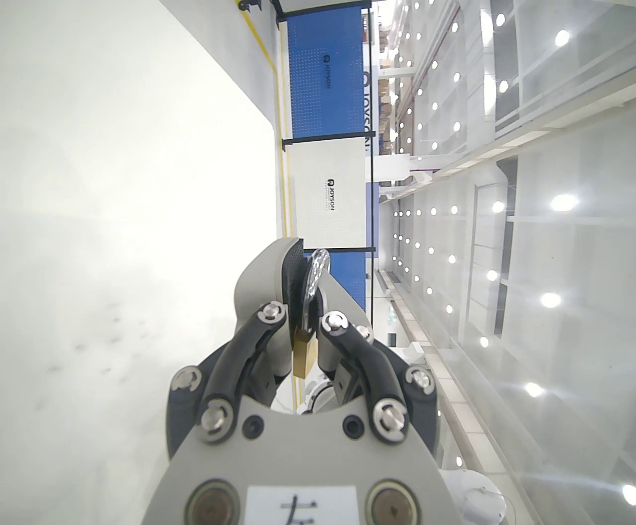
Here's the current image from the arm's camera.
<question>What's the camera depth reading for point (334, 26)? [m]</question>
<answer>2.58 meters.</answer>
<question>What's the distance to point (342, 130) from the camera position? [m]</question>
<answer>2.86 meters.</answer>
<question>Camera distance of point (399, 275)? [m]</question>
<answer>12.60 meters.</answer>
<question>Does point (443, 312) or point (51, 200) sit farther from the camera?</question>
<answer>Point (443, 312).</answer>
